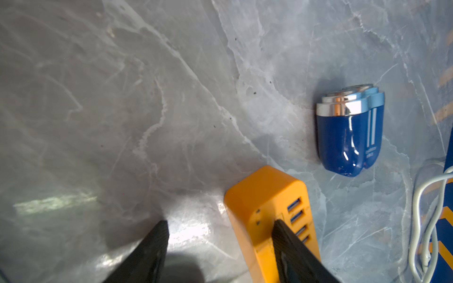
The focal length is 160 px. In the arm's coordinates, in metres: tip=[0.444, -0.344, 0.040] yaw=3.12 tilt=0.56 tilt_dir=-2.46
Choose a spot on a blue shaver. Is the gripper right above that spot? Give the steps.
Blue shaver: pixel (350, 109)
Going straight down, the gripper lands at: (209, 211)
Error right in the image ≈ 0.101 m
Error up in the image ≈ 0.067 m
Image right, in the arm's axes = (cos(yaw), sin(yaw)) = (cos(3.12), sin(3.12)) = (-1.000, 0.022)
Image up, in the arm's axes = (-sin(yaw), cos(yaw)) = (-0.022, -1.000)
Move = error right × image right + error up × image up = 0.101 × (-1.000, 0.022) + 0.067 × (-0.022, -1.000) = (-0.102, -0.065) m
Goal = tip + move = (0.444, -0.344) + (-0.102, -0.065) = (0.342, -0.409) m
Length of the move = √((-0.102)² + (-0.065)²) = 0.121 m
Lined up (within 0.02 m)? 0.121 ≥ 0.02, so no
